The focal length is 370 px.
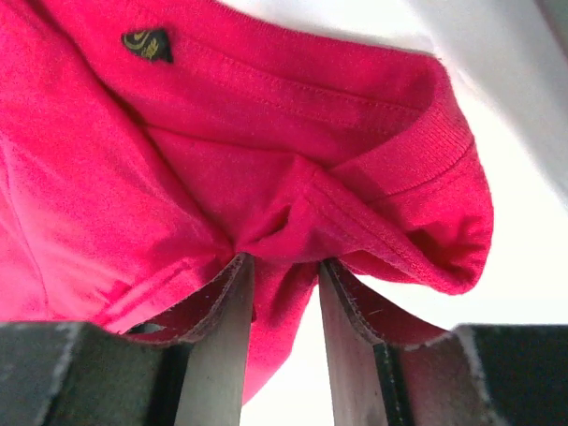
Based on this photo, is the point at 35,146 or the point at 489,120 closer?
the point at 489,120

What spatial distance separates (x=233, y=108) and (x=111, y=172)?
0.059 metres

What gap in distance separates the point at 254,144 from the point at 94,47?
64 millimetres

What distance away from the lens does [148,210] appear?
0.480ft

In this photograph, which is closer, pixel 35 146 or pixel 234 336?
pixel 234 336

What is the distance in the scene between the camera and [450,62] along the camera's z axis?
9.9 centimetres

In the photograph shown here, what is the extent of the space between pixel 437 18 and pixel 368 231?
0.063m

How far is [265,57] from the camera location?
11.2cm

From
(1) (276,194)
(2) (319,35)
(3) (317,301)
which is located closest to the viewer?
(2) (319,35)

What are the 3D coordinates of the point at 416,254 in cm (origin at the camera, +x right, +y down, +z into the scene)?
(4.4, 1.3, 12.0)

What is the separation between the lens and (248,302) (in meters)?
0.127

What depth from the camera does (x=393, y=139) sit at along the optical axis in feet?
0.355

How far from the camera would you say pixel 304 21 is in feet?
0.353

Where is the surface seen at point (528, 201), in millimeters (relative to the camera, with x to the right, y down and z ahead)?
(75, -4, 111)

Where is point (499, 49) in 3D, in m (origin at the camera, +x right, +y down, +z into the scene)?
(0.055, -0.042, 0.093)

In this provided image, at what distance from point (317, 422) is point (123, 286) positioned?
0.531 ft

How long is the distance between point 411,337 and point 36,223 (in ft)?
0.546

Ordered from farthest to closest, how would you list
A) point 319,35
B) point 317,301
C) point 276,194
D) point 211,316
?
point 317,301, point 276,194, point 319,35, point 211,316

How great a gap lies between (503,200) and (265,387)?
19.3 cm

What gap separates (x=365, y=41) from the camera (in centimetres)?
10.4

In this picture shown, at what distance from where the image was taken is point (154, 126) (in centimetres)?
13.4

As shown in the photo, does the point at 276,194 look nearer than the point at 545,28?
No

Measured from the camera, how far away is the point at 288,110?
116 millimetres
